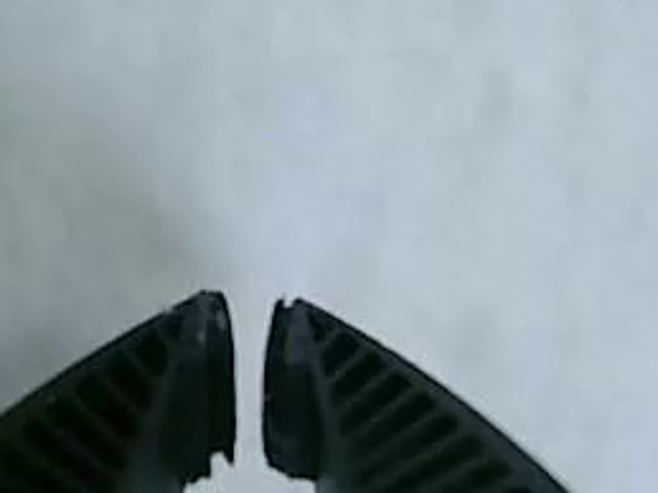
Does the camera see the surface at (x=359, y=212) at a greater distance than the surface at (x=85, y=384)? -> Yep.
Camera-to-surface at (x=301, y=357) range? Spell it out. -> Twelve centimetres.
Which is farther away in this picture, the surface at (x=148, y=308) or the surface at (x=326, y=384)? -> The surface at (x=148, y=308).
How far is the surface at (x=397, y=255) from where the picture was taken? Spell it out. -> Sixteen centimetres.
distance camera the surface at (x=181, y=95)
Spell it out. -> Fourteen centimetres.
